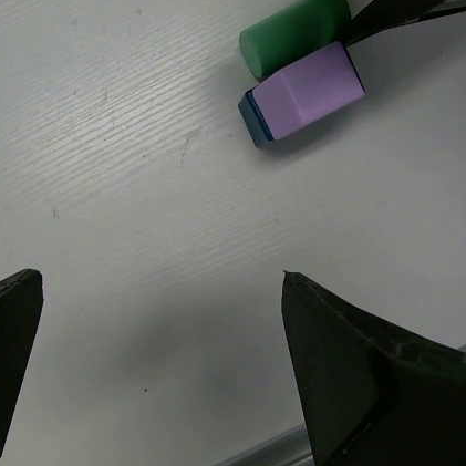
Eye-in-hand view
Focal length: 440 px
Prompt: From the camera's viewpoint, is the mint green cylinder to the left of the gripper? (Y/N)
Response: N

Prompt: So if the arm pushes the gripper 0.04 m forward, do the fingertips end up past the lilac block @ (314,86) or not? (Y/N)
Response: N

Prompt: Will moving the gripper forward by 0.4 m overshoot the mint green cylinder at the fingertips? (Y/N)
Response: Y

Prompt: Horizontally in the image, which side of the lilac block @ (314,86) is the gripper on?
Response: Left

